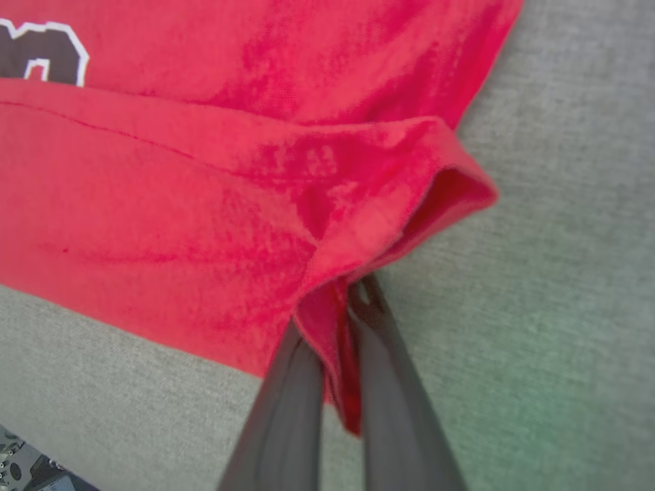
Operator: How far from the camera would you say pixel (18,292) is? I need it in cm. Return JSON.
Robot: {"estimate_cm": 14.1}
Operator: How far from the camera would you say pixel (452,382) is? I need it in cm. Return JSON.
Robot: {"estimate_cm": 9.0}
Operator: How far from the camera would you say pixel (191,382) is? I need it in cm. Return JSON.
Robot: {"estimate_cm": 11.7}
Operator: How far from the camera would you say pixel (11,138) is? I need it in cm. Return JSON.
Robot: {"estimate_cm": 12.6}
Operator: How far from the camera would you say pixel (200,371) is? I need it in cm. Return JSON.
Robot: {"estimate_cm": 11.5}
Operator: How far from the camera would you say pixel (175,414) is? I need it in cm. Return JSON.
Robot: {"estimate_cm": 12.2}
